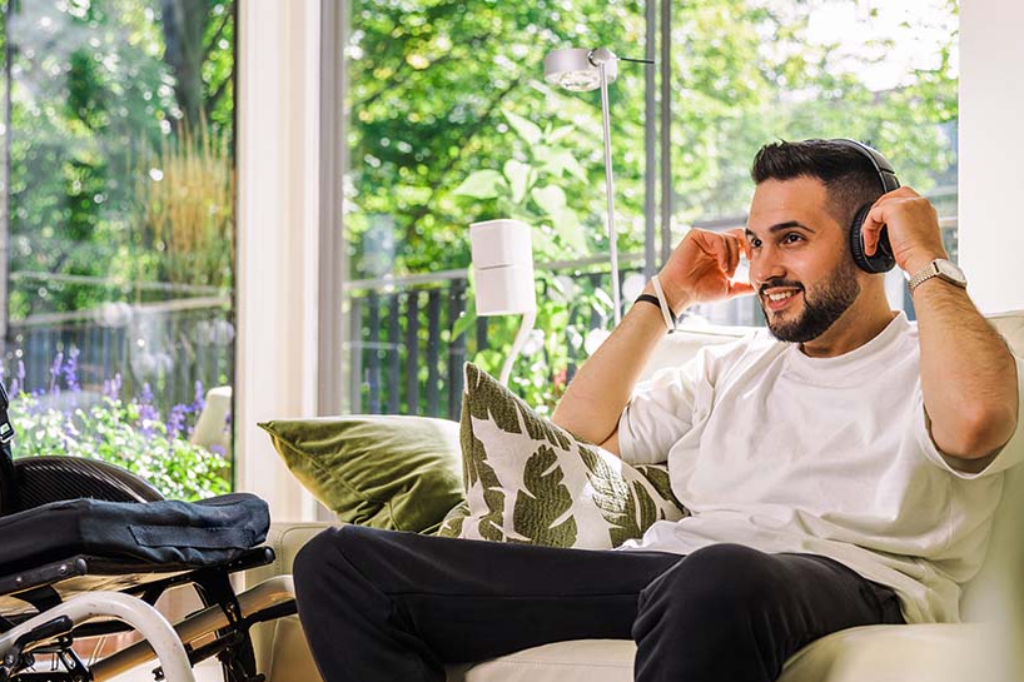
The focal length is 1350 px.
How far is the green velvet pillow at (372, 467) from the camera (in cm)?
233.2
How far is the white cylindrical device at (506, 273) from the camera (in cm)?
307.8
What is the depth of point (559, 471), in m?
2.006
